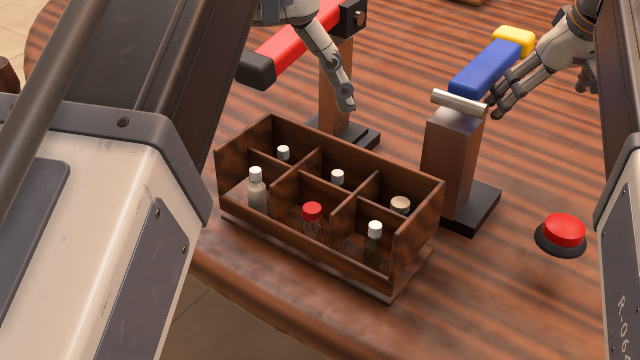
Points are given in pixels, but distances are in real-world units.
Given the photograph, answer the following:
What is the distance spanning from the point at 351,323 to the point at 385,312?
4.9 centimetres

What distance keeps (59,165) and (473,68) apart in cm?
69.2

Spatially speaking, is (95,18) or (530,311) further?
(530,311)

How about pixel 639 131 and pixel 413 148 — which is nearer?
pixel 639 131

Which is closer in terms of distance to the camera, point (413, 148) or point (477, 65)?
point (477, 65)

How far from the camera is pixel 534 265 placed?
862 mm

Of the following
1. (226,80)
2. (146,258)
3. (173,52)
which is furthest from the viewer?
(226,80)

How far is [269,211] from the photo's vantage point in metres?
0.93

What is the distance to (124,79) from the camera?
280mm

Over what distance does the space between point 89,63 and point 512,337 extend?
644 mm

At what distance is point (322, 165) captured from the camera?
0.92 meters

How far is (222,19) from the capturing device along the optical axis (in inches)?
12.90

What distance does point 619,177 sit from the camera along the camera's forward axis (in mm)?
407

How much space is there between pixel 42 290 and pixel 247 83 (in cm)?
61.0

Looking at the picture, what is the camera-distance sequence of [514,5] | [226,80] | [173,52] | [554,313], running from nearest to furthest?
[173,52], [226,80], [554,313], [514,5]

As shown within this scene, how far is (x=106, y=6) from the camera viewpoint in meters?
0.27

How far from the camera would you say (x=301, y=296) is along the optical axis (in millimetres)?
812

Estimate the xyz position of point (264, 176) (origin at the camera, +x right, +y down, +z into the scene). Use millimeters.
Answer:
(-84, -5, 914)

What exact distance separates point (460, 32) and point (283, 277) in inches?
35.17

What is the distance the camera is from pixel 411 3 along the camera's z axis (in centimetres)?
161.0

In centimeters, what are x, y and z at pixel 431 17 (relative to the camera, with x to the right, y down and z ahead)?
(28.4, -41.3, 154.0)

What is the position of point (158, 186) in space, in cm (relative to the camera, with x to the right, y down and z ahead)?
(-7.0, 0.3, 26.1)

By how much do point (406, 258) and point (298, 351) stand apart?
3.303ft
